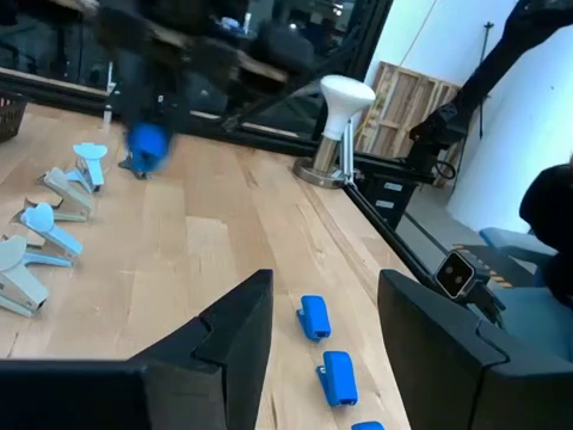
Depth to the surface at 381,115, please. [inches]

143.4 inches.

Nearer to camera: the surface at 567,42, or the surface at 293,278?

The surface at 293,278.

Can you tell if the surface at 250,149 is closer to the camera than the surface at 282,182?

No.

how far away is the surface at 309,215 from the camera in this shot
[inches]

21.9 inches.

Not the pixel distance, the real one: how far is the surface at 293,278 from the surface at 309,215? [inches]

6.6 inches.

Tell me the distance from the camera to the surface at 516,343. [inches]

2.5 inches.

